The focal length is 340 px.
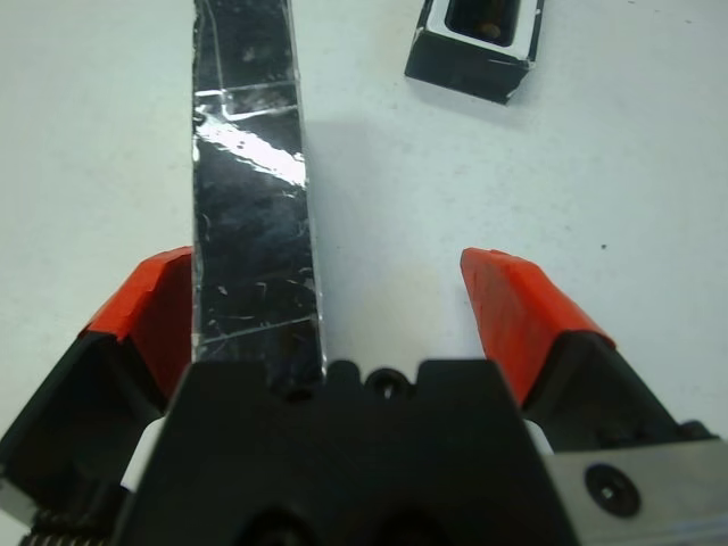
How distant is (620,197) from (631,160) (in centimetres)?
2.3

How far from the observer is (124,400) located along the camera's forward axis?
78 mm

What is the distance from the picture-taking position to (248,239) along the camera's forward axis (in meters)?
0.080

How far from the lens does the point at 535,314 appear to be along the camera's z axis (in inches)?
3.19

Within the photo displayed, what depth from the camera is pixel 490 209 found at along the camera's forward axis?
0.157 metres

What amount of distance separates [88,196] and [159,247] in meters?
0.040

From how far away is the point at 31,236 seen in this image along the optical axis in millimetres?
140

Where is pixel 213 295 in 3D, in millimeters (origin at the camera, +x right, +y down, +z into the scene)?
(-29, 2, 76)

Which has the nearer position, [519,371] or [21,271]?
[519,371]

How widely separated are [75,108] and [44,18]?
63 millimetres

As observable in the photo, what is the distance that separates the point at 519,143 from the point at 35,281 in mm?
222

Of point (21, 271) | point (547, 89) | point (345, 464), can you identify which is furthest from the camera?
point (547, 89)

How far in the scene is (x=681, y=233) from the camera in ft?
0.533

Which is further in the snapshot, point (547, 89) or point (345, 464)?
point (547, 89)

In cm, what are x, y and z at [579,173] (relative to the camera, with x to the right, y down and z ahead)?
(11.5, -5.5, 16.6)

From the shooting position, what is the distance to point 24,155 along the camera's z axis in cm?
14.8

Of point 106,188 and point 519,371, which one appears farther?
point 106,188

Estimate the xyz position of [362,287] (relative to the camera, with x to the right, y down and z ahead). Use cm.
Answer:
(0.8, 0.0, 14.4)

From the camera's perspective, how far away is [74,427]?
0.064 m

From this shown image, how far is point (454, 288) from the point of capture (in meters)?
0.148

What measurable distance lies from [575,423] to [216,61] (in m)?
0.122

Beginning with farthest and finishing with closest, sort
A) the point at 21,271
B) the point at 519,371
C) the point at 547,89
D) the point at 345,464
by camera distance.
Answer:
the point at 547,89
the point at 21,271
the point at 519,371
the point at 345,464

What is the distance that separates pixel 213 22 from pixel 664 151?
8.56 inches
